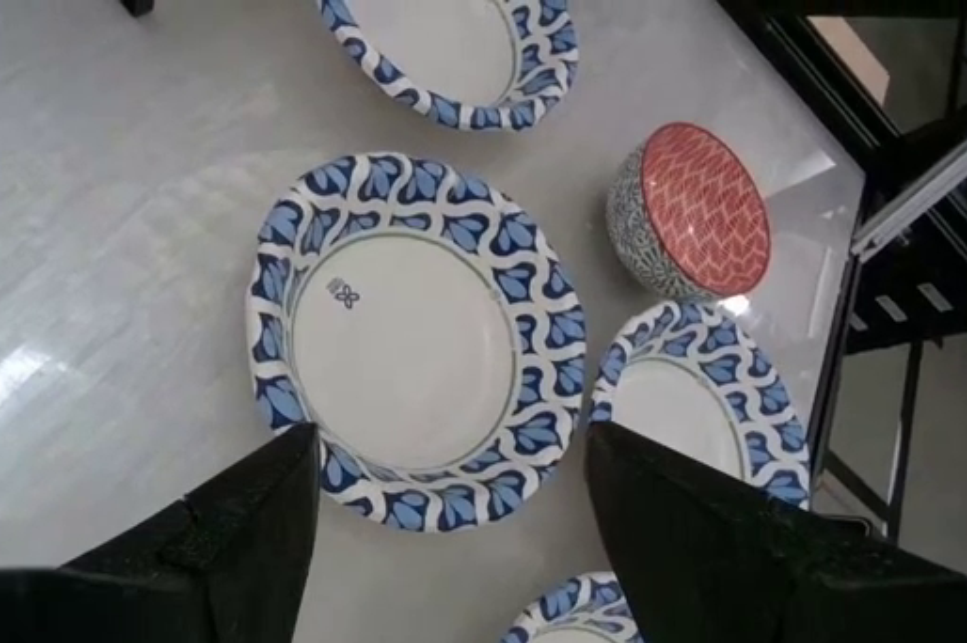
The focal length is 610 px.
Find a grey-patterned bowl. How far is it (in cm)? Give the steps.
Location: (687, 226)
Edges: (627, 158), (755, 286)
Span in the image = √((755 - 627)² + (286 - 158)²) = 181 px
Real span ≈ 12.1 cm
Distance = focal length × real span / span in the image = 610 × 12.1 / 181 = 40.8 cm
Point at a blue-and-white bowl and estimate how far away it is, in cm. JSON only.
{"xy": [540, 62], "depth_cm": 39.4}
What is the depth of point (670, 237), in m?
0.37
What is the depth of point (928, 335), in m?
0.72
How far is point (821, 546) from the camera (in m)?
0.06
